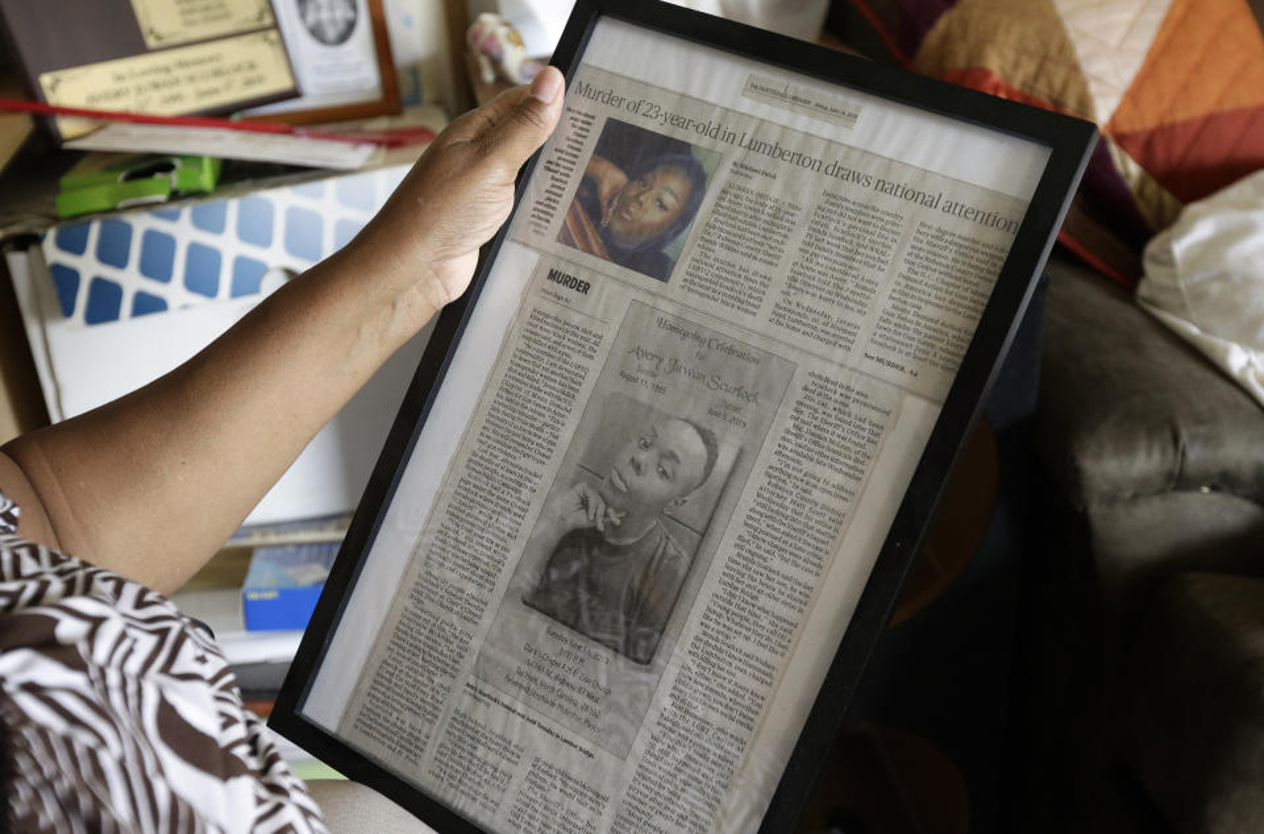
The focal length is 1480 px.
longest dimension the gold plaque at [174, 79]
180 mm
